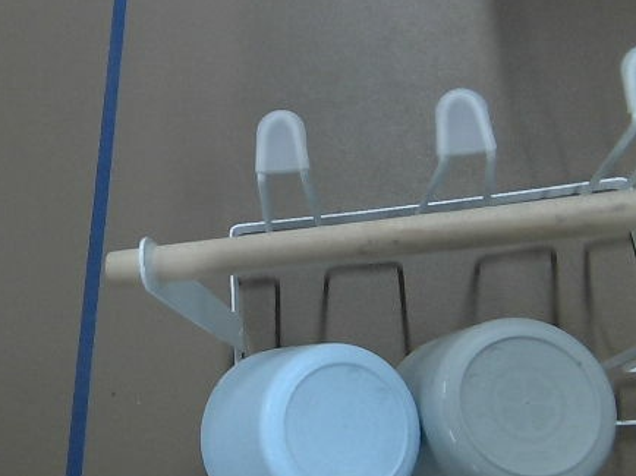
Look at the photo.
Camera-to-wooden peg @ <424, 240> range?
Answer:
8.7 inches.
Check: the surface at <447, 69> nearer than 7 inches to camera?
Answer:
No.
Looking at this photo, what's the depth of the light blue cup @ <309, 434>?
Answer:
8.8 inches.
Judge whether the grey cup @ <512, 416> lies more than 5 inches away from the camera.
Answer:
Yes.
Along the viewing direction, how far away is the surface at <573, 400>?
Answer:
8.7 inches.
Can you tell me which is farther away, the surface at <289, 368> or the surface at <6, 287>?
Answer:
The surface at <6, 287>.
